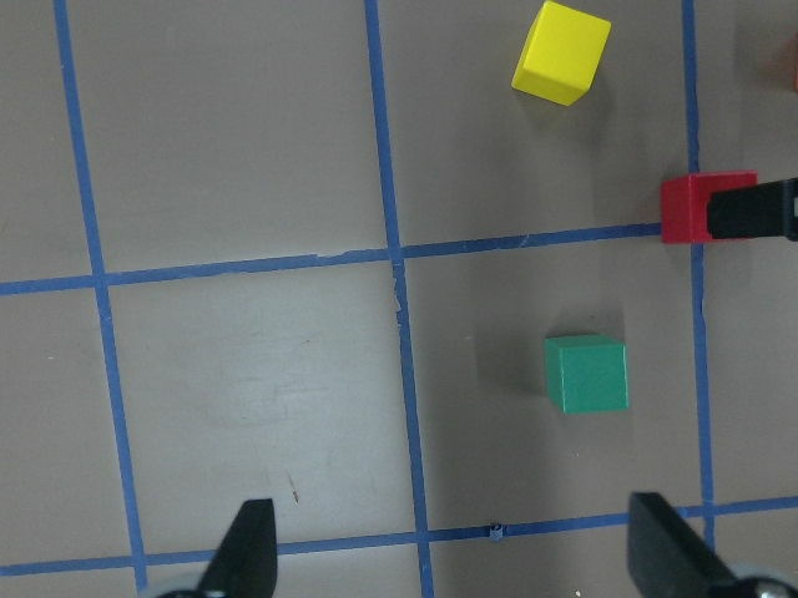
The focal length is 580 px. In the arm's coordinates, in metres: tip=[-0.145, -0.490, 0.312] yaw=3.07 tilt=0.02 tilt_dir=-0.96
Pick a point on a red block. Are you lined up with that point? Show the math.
Red block: at (686, 196)
Where the gripper would land: (423, 338)
Offset right in the picture ≈ 0.190 m
Offset up in the picture ≈ 0.110 m
Picture right, in the arm's axes = (cos(yaw), sin(yaw)) = (cos(3.07), sin(3.07)) = (-0.997, 0.072)
Picture up, in the arm's axes = (-sin(yaw), cos(yaw)) = (-0.072, -0.997)
Move = offset right × picture right + offset up × picture up = 0.190 × (-0.997, 0.072) + 0.110 × (-0.072, -0.997) = (-0.197, -0.096) m
Target = tip + move = (-0.145, -0.490) + (-0.197, -0.096) = (-0.342, -0.586) m
Distance to move = √((-0.197)² + (-0.096)²) = 0.219 m
Lined up (within 0.02 m)? 0.219 ≥ 0.02, so no
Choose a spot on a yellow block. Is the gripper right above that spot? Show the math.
Yellow block: at (566, 37)
Where the gripper would land: (423, 338)
Offset right in the picture ≈ 0.099 m
Offset up in the picture ≈ 0.219 m
Picture right, in the arm's axes = (cos(yaw), sin(yaw)) = (cos(3.07), sin(3.07)) = (-0.997, 0.072)
Picture up, in the arm's axes = (-sin(yaw), cos(yaw)) = (-0.072, -0.997)
Move = offset right × picture right + offset up × picture up = 0.099 × (-0.997, 0.072) + 0.219 × (-0.072, -0.997) = (-0.114, -0.211) m
Target = tip + move = (-0.145, -0.490) + (-0.114, -0.211) = (-0.259, -0.701) m
Distance to move = √((-0.114)² + (-0.211)²) = 0.240 m
Lined up (within 0.02 m)? 0.240 ≥ 0.02, so no
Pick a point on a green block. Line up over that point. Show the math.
Green block: at (586, 364)
Where the gripper would land: (423, 338)
Offset right in the picture ≈ 0.118 m
Offset up in the picture ≈ -0.013 m
Picture right, in the arm's axes = (cos(yaw), sin(yaw)) = (cos(3.07), sin(3.07)) = (-0.997, 0.072)
Picture up, in the arm's axes = (-sin(yaw), cos(yaw)) = (-0.072, -0.997)
Move = offset right × picture right + offset up × picture up = 0.118 × (-0.997, 0.072) + (-0.013) × (-0.072, -0.997) = (-0.117, 0.021) m
Target = tip + move = (-0.145, -0.490) + (-0.117, 0.021) = (-0.262, -0.469) m
Distance to move = √((-0.117)² + 0.021²) = 0.119 m
Already lined up (within 0.02 m)? 0.119 ≥ 0.02, so no
